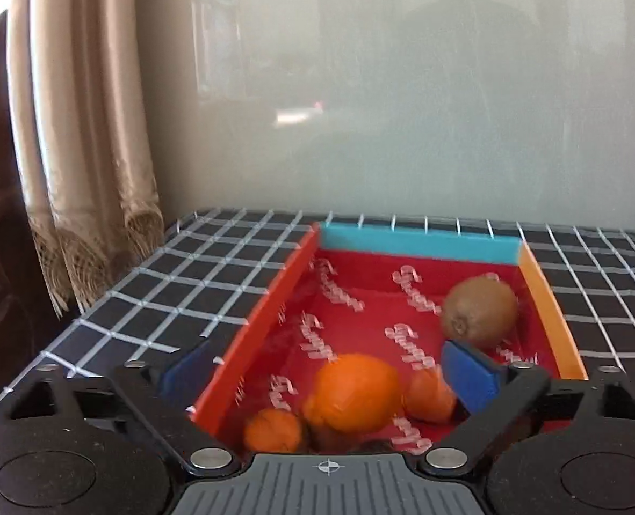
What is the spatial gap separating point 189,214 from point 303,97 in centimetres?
25.3

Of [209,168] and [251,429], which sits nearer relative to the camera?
[251,429]

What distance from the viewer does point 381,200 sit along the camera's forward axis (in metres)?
0.52

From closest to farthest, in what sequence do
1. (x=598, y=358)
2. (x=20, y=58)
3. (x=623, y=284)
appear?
(x=598, y=358) → (x=623, y=284) → (x=20, y=58)

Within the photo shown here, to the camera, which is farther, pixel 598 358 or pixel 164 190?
pixel 164 190

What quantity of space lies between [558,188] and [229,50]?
47.5 centimetres

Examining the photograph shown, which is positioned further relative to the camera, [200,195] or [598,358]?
[200,195]

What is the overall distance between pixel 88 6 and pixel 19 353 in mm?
549

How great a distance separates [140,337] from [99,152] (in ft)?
1.10

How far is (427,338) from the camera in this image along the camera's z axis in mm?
267

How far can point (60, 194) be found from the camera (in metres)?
0.45

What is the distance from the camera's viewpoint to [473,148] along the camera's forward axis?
46.1 centimetres

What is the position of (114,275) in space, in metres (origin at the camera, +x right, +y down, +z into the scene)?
(-0.298, 0.028, 0.537)

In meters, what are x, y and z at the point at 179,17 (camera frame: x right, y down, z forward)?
(-0.200, -0.340, 0.473)

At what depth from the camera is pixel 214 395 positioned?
0.16 metres

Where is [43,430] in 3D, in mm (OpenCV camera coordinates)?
(-53, 34, 59)

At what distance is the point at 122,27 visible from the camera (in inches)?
16.60

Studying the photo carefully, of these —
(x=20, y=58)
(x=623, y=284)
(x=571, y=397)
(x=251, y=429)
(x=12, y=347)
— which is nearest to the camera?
(x=571, y=397)

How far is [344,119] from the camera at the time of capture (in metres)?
0.49

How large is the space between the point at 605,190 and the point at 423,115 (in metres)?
0.27

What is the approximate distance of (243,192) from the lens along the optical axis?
566mm

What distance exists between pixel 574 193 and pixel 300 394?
0.44 m

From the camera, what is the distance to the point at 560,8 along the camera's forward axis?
0.35 metres
